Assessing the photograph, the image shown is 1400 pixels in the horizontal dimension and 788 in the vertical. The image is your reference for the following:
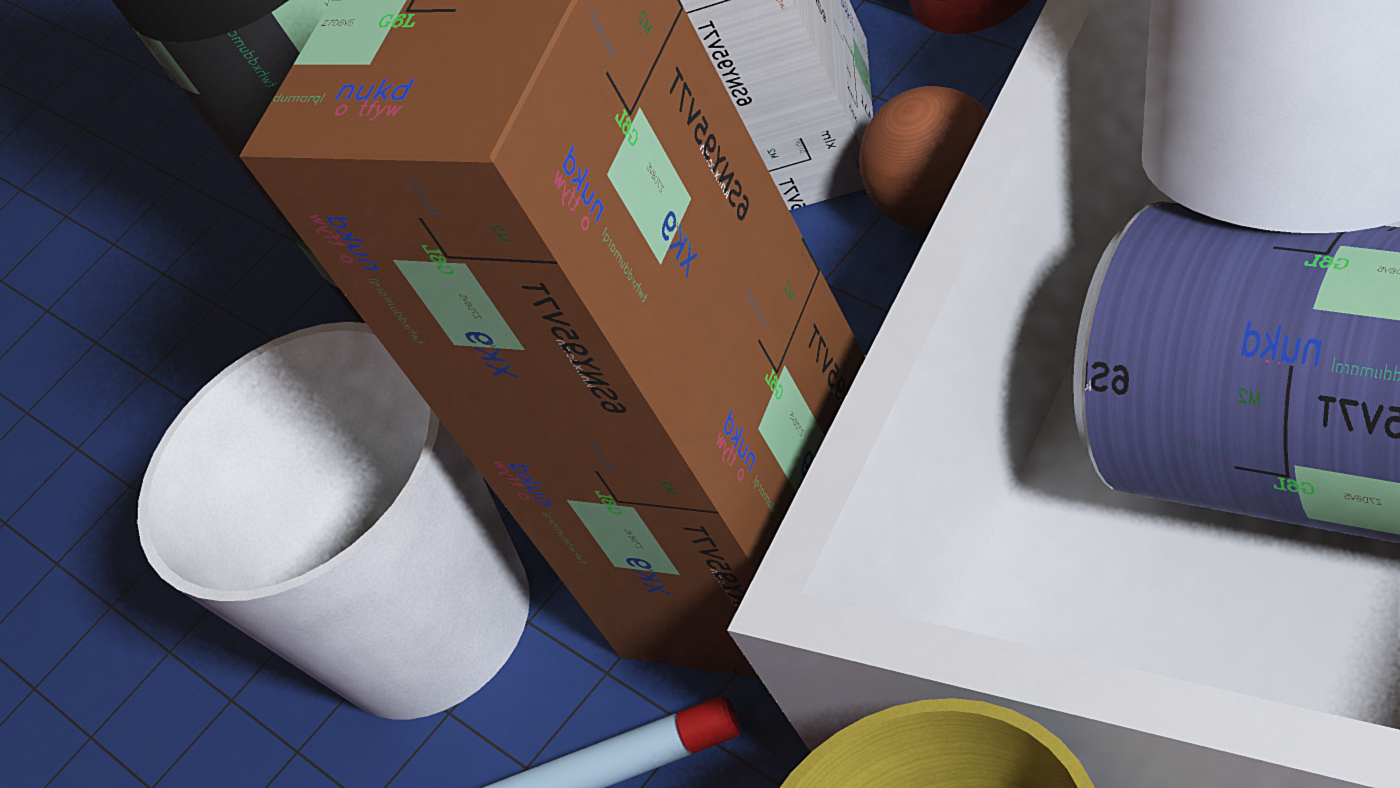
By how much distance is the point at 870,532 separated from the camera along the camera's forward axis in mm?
556

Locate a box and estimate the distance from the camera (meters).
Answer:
(575, 285), 0.485 meters

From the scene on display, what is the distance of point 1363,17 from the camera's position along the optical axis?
0.513m

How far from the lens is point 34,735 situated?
70.4cm

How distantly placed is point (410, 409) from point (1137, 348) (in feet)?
0.691

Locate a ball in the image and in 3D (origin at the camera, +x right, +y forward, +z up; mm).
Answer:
(918, 152), at (62, 659, 69)

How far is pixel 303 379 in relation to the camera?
647 mm

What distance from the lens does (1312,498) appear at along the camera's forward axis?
0.535m

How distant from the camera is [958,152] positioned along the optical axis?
659 mm

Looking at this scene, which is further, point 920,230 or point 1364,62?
point 920,230

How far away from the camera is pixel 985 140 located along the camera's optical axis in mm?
599

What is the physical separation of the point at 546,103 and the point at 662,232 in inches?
2.12

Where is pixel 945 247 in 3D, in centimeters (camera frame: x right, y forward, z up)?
(6.2, 58.1, 3.7)

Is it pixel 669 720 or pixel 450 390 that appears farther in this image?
pixel 669 720

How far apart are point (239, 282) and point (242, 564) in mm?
179

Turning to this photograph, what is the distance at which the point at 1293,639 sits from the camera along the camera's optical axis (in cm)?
56.0

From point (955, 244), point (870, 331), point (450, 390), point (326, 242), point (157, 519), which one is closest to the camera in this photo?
point (326, 242)

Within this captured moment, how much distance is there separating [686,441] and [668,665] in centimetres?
11.9

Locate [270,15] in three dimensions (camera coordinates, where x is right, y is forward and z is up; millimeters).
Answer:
(-116, 623, 102)
